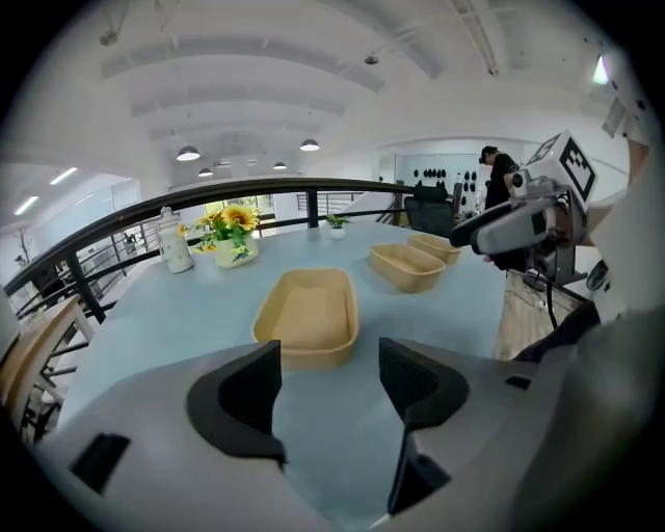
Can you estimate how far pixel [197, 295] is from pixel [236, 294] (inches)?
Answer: 3.8 inches
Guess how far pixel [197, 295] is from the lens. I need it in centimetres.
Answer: 27.4 centimetres
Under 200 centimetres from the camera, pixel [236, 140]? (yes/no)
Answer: no
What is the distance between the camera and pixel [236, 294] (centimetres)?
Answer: 28.5 centimetres
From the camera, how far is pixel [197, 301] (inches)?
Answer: 10.1 inches
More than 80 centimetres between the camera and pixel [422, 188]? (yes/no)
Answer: yes
